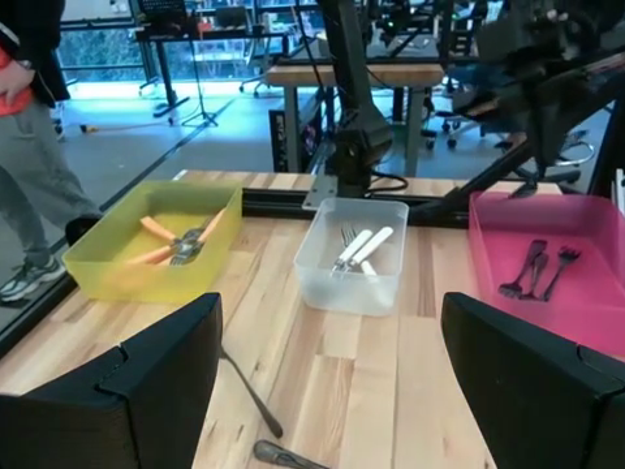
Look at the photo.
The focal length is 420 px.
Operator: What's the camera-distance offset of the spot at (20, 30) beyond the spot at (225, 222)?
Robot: 0.57 m
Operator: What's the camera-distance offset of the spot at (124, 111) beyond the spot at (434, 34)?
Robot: 2.19 m
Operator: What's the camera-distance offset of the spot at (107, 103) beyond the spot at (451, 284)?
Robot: 4.09 m
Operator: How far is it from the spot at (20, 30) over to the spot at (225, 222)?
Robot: 1.11 m
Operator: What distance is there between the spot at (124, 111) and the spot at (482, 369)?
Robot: 4.91 m
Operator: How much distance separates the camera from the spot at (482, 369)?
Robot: 0.09 m
